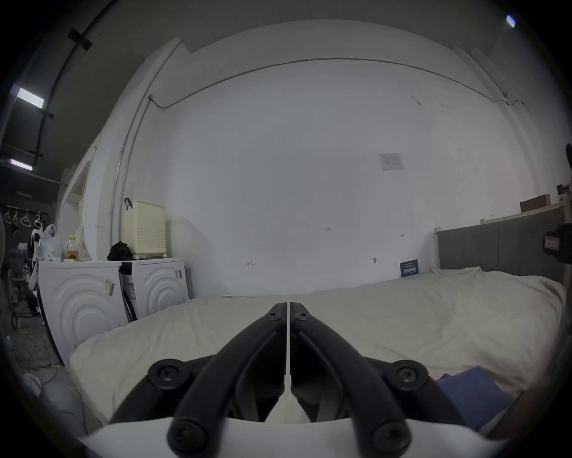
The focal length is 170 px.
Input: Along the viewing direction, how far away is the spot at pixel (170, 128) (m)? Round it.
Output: Somewhere near 1.72 meters.
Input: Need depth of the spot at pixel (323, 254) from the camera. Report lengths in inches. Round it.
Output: Estimated at 49 inches.
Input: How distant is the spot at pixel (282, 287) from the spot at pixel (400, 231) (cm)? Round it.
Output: The distance is about 104 centimeters.
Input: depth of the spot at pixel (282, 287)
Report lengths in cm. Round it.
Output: About 127 centimeters from the camera.
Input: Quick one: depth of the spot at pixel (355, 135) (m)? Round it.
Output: The camera is 1.30 meters from the spot at pixel (355, 135).
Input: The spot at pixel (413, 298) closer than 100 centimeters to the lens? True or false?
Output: True.
